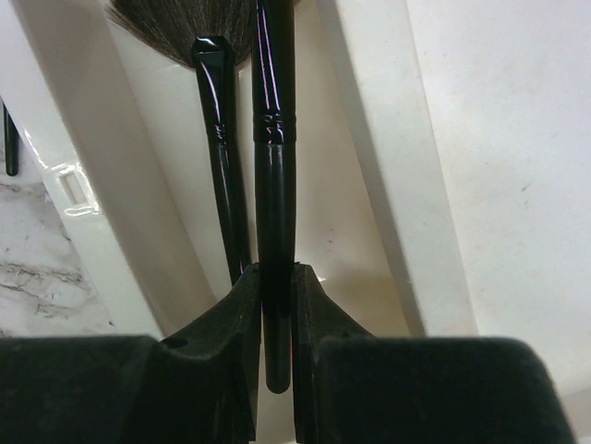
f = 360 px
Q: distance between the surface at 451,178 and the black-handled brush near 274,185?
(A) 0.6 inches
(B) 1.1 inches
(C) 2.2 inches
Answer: C
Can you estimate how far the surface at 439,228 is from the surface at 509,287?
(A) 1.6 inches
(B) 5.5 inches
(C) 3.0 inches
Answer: A
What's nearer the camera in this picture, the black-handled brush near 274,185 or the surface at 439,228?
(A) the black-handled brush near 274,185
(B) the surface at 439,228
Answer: B
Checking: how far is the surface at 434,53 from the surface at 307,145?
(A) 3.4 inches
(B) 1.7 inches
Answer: A
